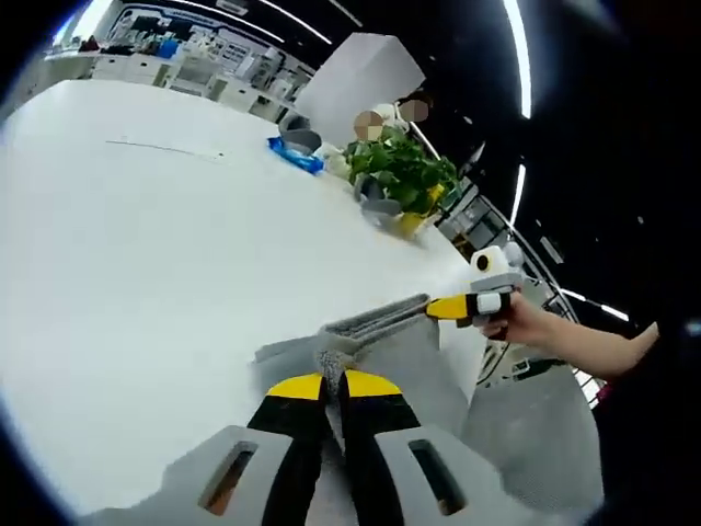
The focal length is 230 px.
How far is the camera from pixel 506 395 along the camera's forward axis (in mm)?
283

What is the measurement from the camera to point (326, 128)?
280.3 centimetres

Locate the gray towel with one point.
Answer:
(400, 351)

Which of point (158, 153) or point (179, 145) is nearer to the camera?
point (158, 153)

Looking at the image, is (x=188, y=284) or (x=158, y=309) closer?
(x=158, y=309)

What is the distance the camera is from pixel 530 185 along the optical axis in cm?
318.9

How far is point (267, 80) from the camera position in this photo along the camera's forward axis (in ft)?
7.86

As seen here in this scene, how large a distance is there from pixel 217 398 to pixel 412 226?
2.395 feet

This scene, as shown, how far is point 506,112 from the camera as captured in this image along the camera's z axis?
217.8 cm

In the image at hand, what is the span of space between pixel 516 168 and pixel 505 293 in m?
4.71

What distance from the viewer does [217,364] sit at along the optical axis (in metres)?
0.13

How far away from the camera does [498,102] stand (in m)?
2.12

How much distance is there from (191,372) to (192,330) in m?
0.03

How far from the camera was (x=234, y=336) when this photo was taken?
157 millimetres

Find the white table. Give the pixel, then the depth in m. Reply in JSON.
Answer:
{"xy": [164, 252], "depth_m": 0.162}

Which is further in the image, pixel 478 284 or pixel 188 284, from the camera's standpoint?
pixel 478 284

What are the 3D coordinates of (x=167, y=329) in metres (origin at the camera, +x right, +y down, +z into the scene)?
(-0.122, 0.044, 0.123)

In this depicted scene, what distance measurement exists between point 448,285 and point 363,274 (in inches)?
17.61

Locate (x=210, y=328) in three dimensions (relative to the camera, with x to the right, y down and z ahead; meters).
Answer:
(-0.097, 0.046, 0.149)
